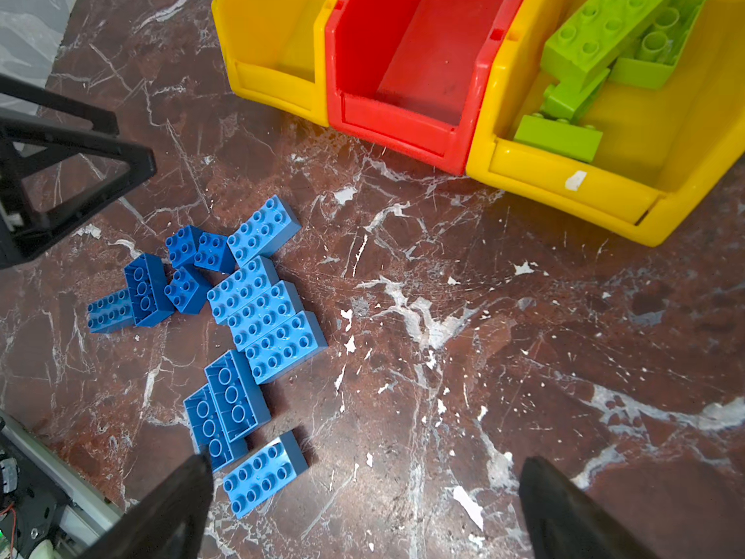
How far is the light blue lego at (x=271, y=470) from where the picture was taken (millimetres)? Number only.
261
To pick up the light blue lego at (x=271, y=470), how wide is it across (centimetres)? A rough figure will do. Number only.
3
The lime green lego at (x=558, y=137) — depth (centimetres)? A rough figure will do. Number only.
21
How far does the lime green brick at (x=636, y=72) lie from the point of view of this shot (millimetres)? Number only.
214
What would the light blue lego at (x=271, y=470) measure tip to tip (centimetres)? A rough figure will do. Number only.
7
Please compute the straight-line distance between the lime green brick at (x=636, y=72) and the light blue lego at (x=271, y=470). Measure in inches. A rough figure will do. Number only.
14
